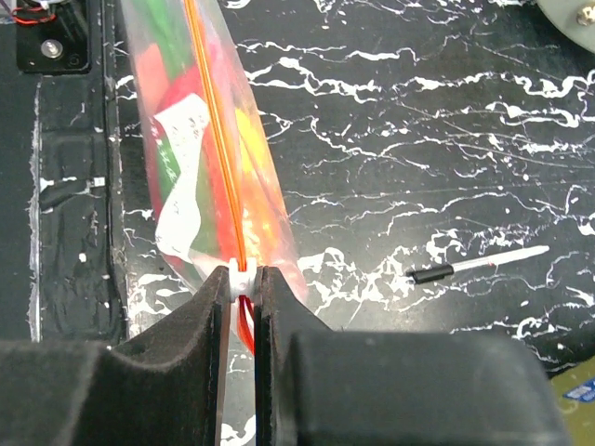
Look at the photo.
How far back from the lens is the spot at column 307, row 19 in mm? 455
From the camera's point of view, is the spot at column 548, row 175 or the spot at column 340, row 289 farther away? spot at column 548, row 175
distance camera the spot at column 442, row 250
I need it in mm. 438
